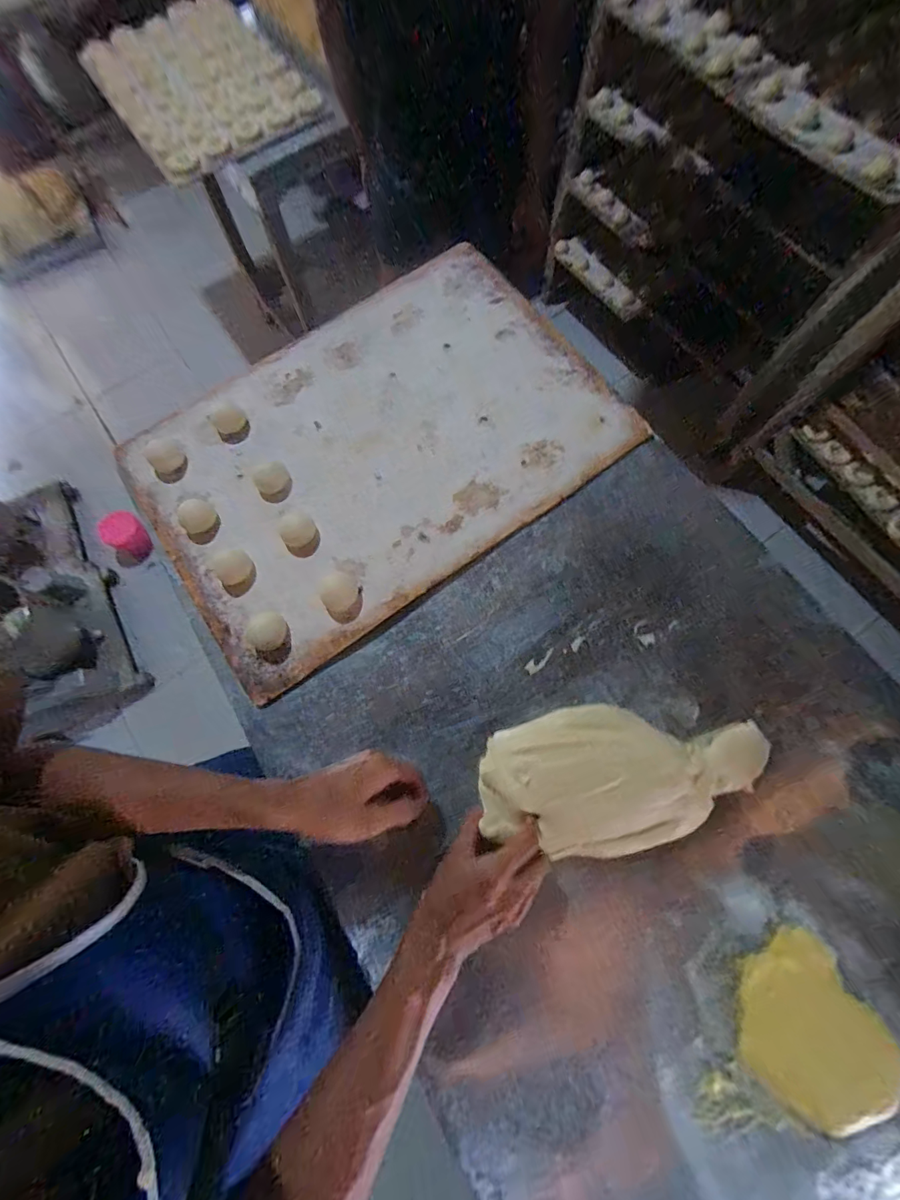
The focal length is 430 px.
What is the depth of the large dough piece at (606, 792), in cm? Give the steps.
Endpoints: (477, 775), (768, 764)
Physical span ≈ 29.8 cm
Span in the image = √((768 − 477)² + (775 − 764)²) = 291 px
Depth = focal length × physical span ÷ span in the image = 430 × 29.8 ÷ 291 = 44.0 cm
